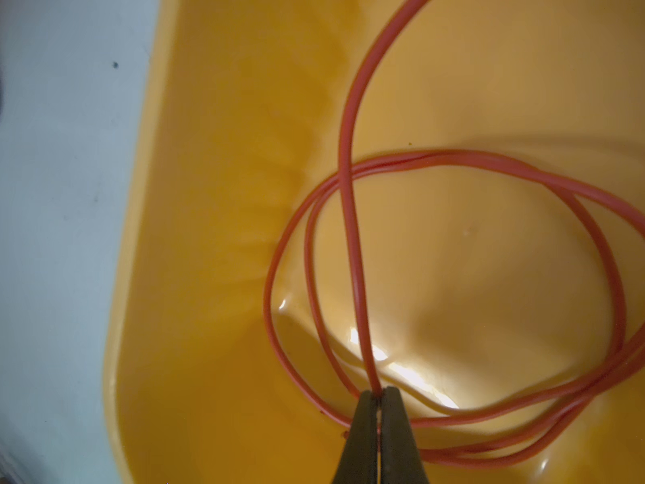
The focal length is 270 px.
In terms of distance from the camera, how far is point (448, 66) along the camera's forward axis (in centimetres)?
9.8

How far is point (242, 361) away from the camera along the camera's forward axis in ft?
0.403

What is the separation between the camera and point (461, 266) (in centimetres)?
10.3

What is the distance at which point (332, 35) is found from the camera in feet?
0.323

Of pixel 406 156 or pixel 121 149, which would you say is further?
pixel 121 149

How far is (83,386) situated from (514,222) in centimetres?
29.6

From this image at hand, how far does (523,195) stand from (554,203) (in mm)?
11

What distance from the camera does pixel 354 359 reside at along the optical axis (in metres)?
0.130

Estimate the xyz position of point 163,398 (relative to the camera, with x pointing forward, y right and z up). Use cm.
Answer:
(9.8, -5.1, -4.9)

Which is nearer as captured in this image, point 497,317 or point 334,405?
point 497,317

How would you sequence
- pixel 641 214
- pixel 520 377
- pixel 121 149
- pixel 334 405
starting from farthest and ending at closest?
pixel 121 149 → pixel 334 405 → pixel 520 377 → pixel 641 214

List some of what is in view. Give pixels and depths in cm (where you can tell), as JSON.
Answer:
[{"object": "red cable", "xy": [461, 158]}, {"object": "orange tray", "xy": [133, 293], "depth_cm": 8.4}]

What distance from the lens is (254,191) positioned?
0.106 metres

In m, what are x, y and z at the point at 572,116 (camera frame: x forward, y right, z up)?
(0.080, 0.085, 0.041)

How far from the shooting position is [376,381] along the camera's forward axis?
8.7 cm

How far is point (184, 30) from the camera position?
0.069 m

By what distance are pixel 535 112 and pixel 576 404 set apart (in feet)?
0.339

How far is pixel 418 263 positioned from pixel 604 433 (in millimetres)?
90
